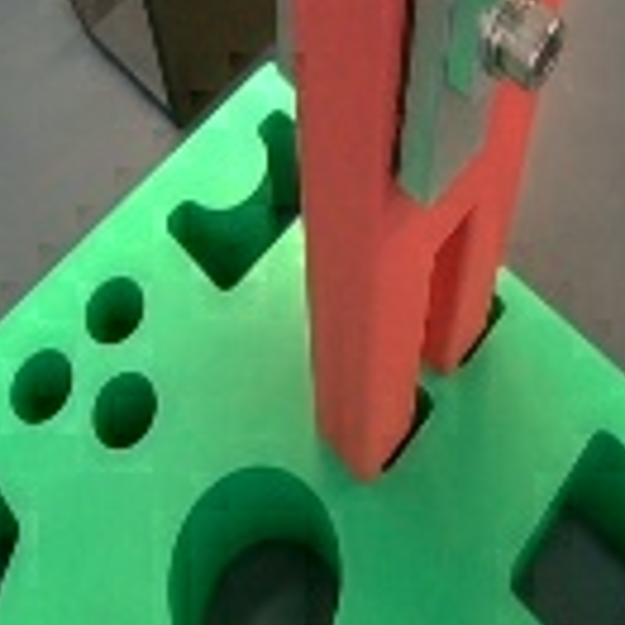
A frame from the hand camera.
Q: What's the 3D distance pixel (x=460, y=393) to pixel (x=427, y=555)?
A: Approximately 4.3 cm
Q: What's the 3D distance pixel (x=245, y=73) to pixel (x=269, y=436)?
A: Approximately 18.8 cm
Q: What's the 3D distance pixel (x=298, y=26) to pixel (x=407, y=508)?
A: Approximately 13.9 cm
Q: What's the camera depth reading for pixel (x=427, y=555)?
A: Approximately 23.0 cm
